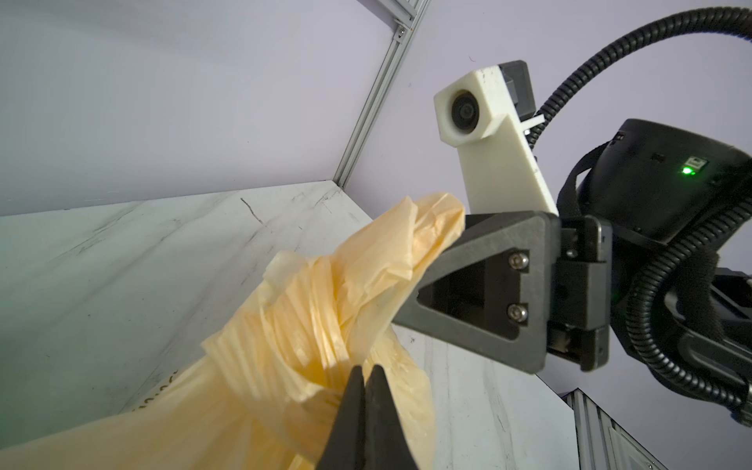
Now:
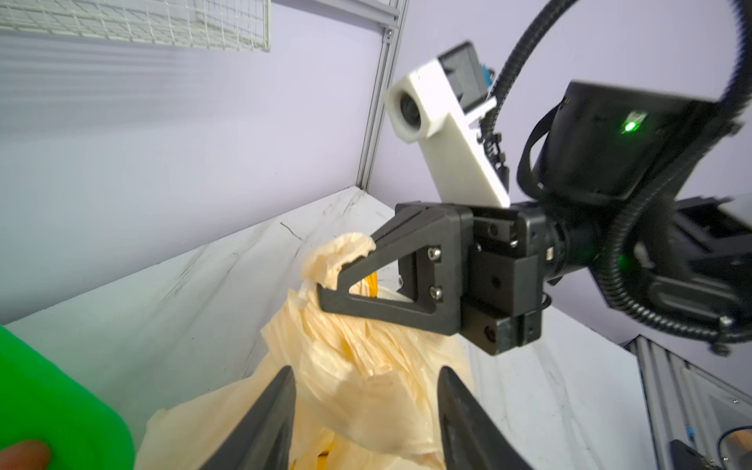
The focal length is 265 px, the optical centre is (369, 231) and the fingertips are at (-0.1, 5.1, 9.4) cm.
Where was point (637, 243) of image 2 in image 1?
[668, 291]
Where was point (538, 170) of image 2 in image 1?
[578, 198]
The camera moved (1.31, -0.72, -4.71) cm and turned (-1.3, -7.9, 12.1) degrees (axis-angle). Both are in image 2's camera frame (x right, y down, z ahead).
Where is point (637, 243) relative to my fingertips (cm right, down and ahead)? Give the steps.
Same point in image 1: (668, 291)
Lens distortion: small
With the camera's turn undone = (668, 291) rotated by (1.3, 7.9, -12.1) degrees = (773, 215)
Shift in x = 773 - 637 = 136 px
Pixels from centre = 773 - 369 = 404 px
Depth = (focal length · move right - pixels from centre · move ahead) / shift = (265 · 1.31 - 404 · (-4.71)) / 136 = (347.15 - (-1902.84)) / 136 = 2249.99 / 136 = 16.5 cm
Right of the camera = (x - centre x) · depth / focal length = (637 - 369) · 16.5 / 265 = 16.7 cm
Down from the camera = (y - centre y) · depth / focal length = (243 - 231) · 16.5 / 265 = 0.7 cm
From the fingertips = (right, down, depth) - fingertips = (16.7, 0.7, 16.5) - (-0.1, 5.1, 9.4) = (16.8, -4.4, 7.1) cm
If I closed now, would that point be between the fingertips? no
